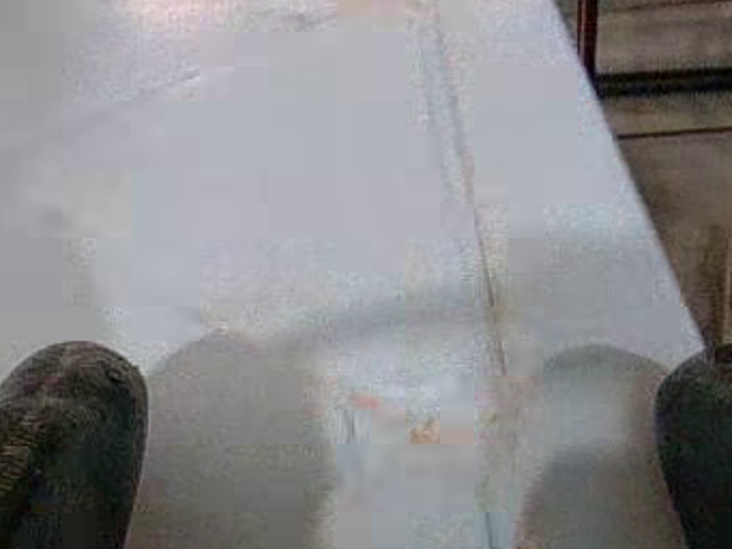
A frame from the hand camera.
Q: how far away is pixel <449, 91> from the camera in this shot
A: 7.7 in or so.
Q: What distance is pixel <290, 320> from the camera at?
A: Depth: 5.3 in.
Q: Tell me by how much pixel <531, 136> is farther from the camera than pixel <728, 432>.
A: Looks like 3.7 in.
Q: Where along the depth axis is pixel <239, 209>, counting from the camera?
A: It's roughly 6.4 in from the lens.
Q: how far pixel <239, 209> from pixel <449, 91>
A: Somewhere around 2.4 in.
